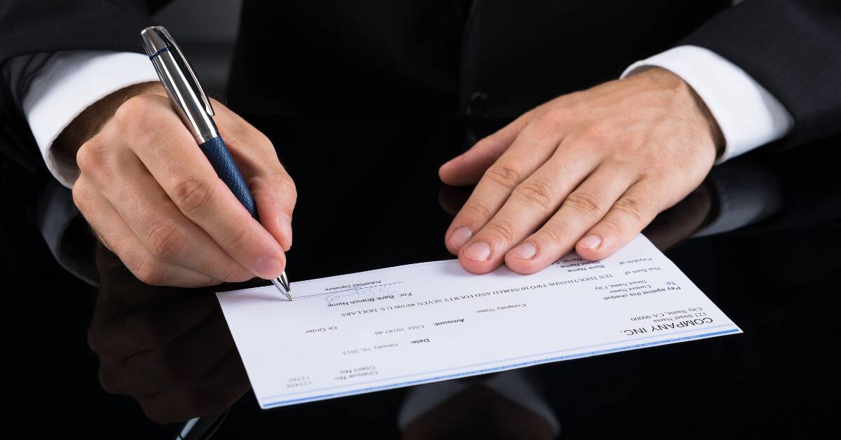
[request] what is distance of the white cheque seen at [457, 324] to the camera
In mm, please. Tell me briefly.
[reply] Looks like 494 mm.
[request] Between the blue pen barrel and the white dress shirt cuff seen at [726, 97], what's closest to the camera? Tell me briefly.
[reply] Going with the blue pen barrel.
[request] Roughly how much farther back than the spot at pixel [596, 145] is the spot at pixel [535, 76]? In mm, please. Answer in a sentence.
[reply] It's 265 mm farther away.
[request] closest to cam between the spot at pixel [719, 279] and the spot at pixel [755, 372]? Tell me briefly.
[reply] Should be the spot at pixel [755, 372].
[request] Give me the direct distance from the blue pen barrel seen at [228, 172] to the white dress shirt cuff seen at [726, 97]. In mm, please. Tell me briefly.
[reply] Around 309 mm, point to point.
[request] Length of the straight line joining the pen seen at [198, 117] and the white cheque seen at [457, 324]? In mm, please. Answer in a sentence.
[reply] I'd say 140 mm.
